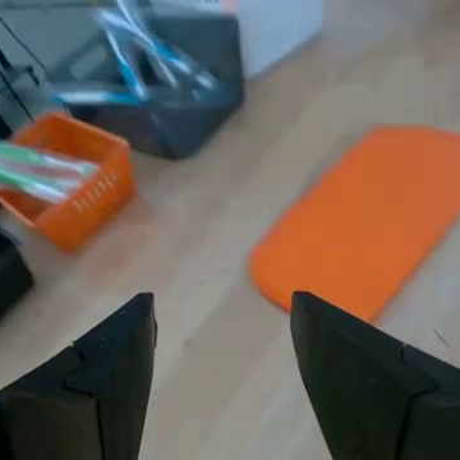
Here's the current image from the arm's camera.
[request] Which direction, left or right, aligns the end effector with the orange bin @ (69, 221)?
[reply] left
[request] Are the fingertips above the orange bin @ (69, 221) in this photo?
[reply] no
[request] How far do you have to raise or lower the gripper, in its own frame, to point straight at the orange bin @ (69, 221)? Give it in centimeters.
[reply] down 5.6 centimetres
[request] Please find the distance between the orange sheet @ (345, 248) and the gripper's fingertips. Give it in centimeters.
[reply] around 20.8 centimetres
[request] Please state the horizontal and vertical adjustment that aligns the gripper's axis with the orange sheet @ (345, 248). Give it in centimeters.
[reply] right 10.3 centimetres, down 5.3 centimetres
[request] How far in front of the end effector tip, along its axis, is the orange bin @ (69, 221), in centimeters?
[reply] around 24.2 centimetres
